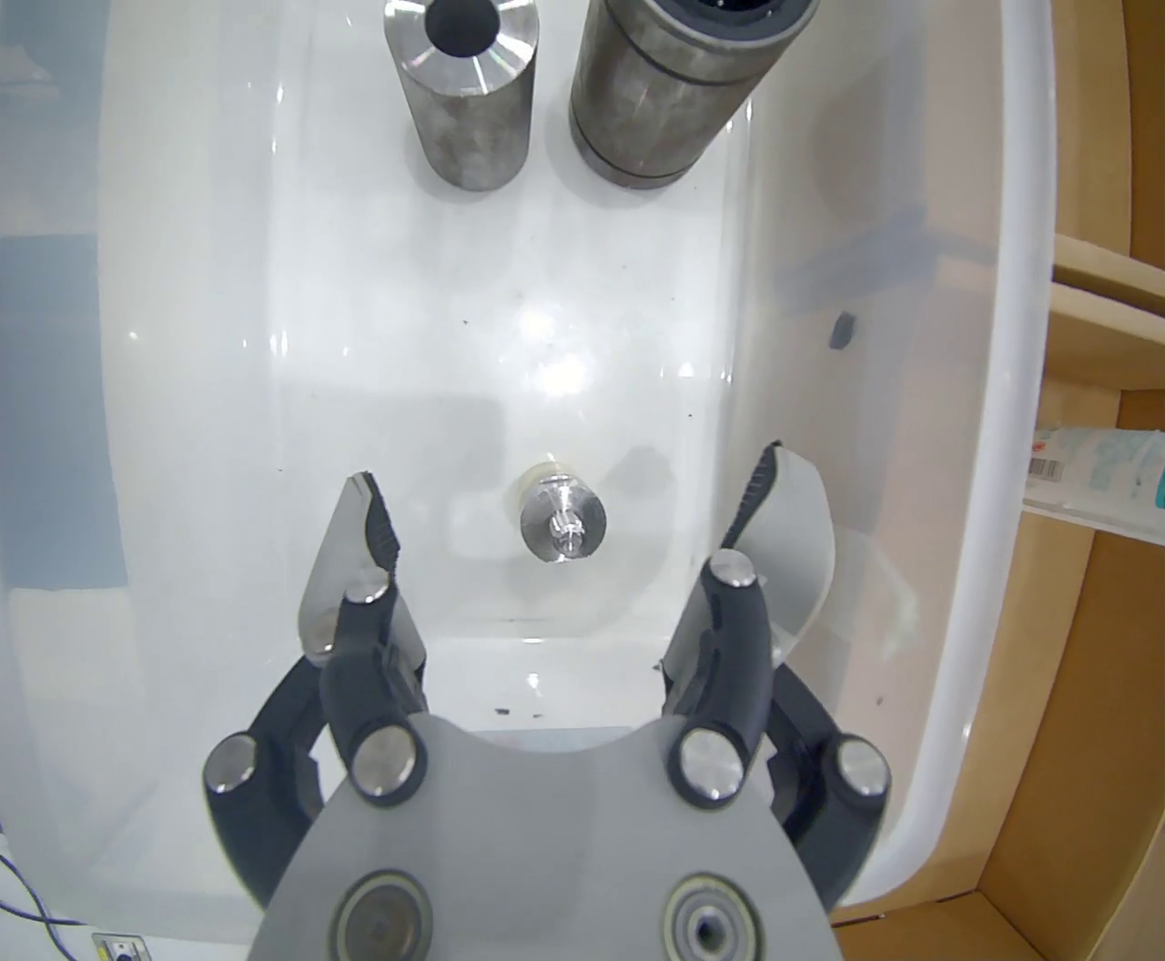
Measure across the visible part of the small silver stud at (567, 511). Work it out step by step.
True size ~ 2.5 cm
Edge pixels: (520, 513), (605, 510)
Size in pixels = sqrt((605 - 520)**2 + (513 - 510)**2) = 85 px
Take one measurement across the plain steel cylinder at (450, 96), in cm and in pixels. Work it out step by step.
True size ~ 3.4 cm
Edge pixels: (405, 96), (532, 96)
Size in pixels = 532 - 405 = 127 px
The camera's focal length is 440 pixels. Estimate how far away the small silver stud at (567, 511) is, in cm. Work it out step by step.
Distance = focal length * true size / size in pixels = 440 * 2.5 / 85 = 12.9 cm
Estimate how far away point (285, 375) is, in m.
0.155
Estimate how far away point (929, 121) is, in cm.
9.0
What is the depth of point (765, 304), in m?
0.155
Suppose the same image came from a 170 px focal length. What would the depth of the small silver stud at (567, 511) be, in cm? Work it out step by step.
Distance = focal length * true size / size in pixels = 170 * 2.5 / 85 = 5.0 cm
